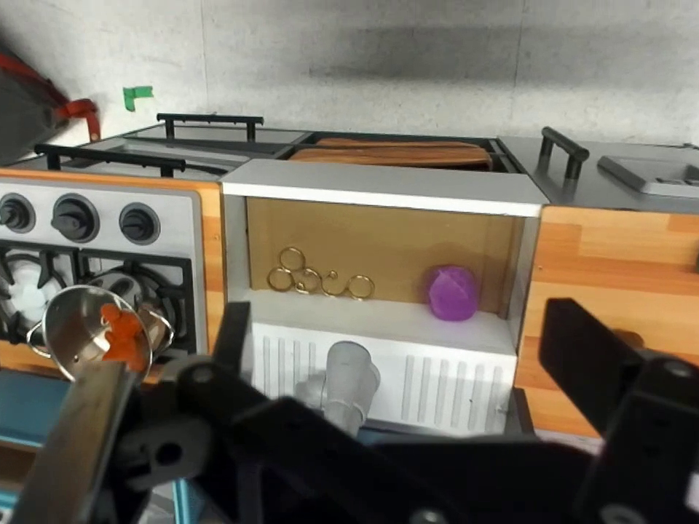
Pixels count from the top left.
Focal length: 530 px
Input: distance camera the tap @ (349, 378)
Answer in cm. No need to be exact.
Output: 56 centimeters.
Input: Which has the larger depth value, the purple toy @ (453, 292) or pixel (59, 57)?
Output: Pixel (59, 57).
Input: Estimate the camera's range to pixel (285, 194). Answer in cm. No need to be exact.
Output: 57 centimeters.
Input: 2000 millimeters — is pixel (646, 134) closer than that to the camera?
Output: Yes.
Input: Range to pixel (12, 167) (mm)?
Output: 630 millimeters.
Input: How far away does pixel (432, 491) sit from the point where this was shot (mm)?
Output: 76 millimeters.
